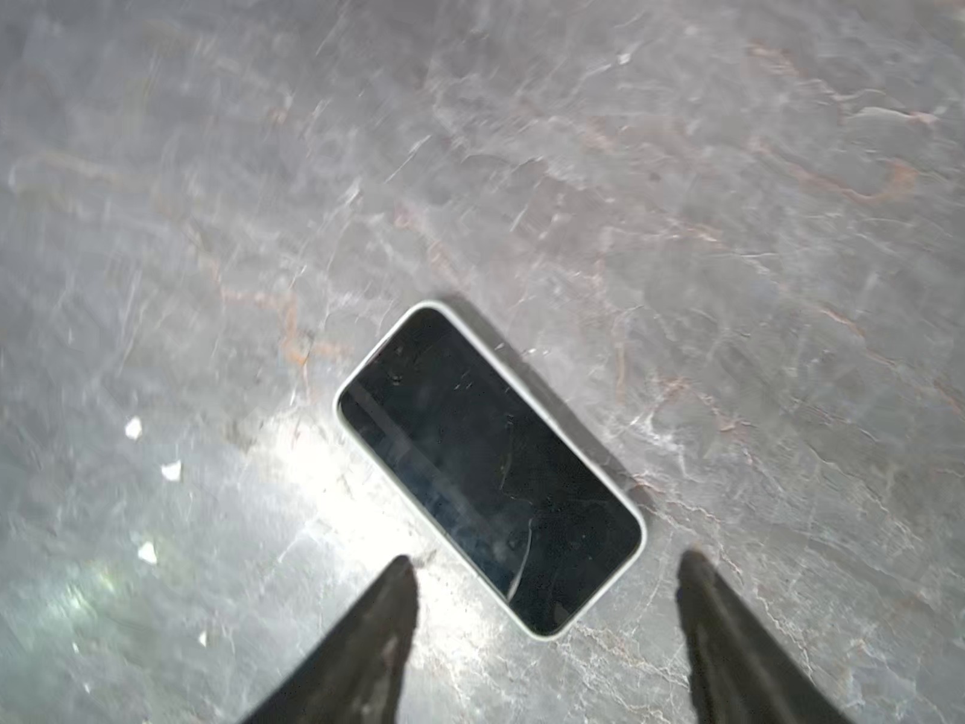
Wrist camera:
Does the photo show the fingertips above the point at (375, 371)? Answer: No.
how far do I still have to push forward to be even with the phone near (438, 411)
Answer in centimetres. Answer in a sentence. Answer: The axial distance from the jaws to the phone near (438, 411) is 10cm.
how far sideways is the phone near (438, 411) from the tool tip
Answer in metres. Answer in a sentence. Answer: The left/right gap between the gripper fingers and the phone near (438, 411) measures 0.05m to the left.
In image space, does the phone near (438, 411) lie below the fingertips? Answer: No.
